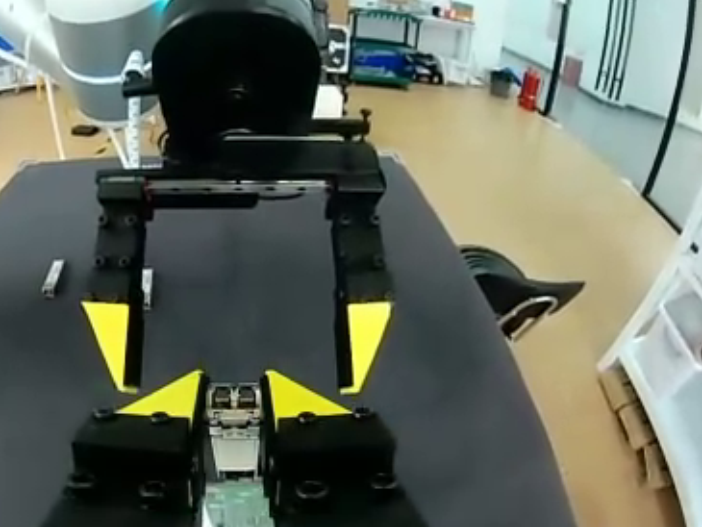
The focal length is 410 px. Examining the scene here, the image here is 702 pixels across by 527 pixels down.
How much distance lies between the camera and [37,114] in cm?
253.9

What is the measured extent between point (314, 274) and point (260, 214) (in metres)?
0.13

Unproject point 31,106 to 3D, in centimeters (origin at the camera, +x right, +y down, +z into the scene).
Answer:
(-287.0, -144.7, 267.5)

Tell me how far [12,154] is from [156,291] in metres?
2.72

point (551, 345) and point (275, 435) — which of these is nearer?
point (275, 435)

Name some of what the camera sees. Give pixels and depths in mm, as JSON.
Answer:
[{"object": "small metal optical module", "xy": [233, 404], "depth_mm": 100}]

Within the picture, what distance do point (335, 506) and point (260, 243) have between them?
0.42 meters

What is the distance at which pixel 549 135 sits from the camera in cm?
325.5

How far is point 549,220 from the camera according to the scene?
6.934 ft

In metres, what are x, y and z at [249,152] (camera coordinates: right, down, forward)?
(-0.046, -0.051, 0.177)

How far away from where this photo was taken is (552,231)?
203.1 centimetres

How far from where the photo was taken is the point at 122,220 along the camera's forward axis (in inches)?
6.29

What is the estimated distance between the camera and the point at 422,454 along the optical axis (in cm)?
30.2

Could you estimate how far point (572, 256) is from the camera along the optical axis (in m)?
1.88

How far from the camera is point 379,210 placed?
1.838ft

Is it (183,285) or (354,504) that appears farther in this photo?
(183,285)

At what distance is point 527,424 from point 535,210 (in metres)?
2.10

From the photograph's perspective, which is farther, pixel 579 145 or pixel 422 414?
pixel 579 145
